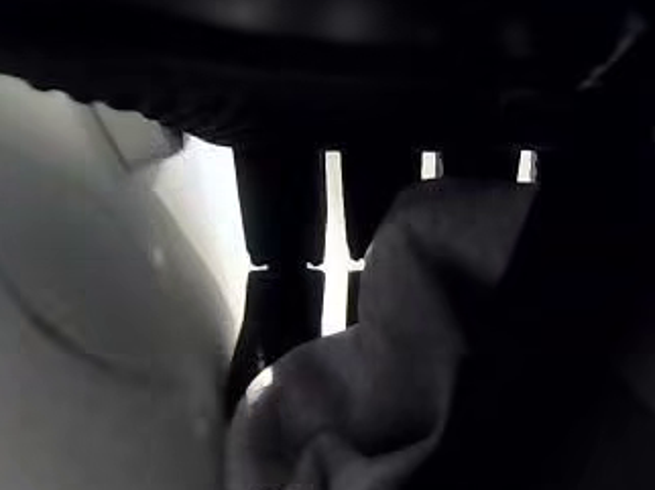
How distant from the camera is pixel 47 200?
0.160m

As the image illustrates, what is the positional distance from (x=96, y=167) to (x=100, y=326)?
4.6cm

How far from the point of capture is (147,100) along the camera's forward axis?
8.8 cm

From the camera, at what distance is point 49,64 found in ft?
0.265

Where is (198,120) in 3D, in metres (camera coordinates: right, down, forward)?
(-0.018, -0.018, 0.095)

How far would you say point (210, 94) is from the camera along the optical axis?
0.083 m

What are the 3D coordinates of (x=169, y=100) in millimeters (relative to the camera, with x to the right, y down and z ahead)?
(-21, -19, 87)

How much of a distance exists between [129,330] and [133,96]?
8.7cm

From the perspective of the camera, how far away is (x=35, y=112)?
0.550 feet

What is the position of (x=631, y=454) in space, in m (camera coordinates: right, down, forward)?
(0.031, 0.021, 0.059)

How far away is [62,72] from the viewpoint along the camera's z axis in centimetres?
8.3

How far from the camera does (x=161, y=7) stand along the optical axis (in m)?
0.067

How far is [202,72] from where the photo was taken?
0.077 meters

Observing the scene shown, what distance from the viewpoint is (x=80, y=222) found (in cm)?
16.6
